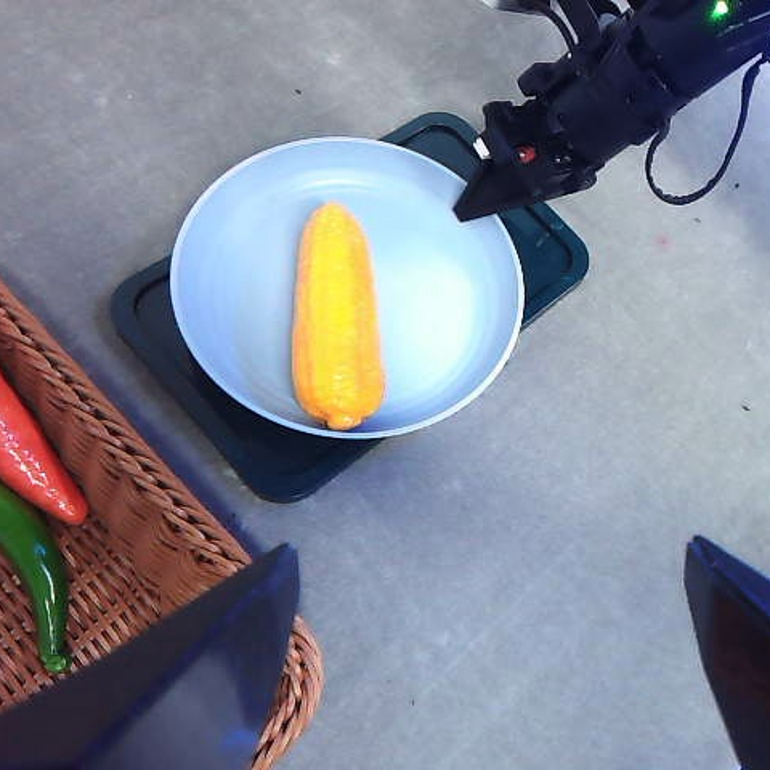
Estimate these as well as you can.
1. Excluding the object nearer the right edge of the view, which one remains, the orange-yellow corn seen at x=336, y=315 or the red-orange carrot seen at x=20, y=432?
the red-orange carrot
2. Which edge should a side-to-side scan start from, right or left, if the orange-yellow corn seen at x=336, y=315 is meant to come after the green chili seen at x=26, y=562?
left
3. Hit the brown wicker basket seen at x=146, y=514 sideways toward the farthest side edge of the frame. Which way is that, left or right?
right
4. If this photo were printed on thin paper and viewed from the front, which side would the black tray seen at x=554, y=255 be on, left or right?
right
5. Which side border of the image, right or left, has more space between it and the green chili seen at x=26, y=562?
right
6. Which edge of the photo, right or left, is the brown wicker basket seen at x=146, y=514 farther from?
right
